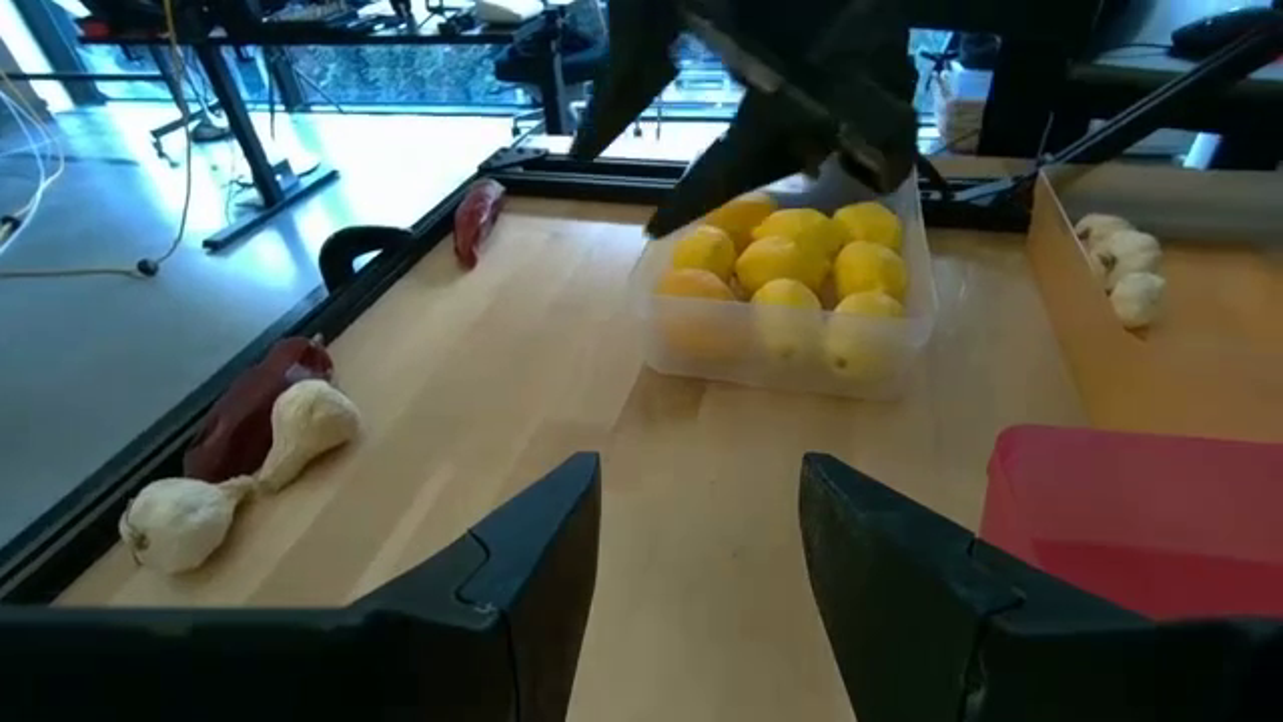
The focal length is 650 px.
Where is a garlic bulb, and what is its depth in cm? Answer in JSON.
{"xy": [175, 520], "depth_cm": 31.5}
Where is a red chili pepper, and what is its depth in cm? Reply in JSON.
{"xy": [484, 201], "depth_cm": 61.2}
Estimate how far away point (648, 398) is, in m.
0.423
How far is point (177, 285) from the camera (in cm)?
236.7
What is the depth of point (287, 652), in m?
0.035
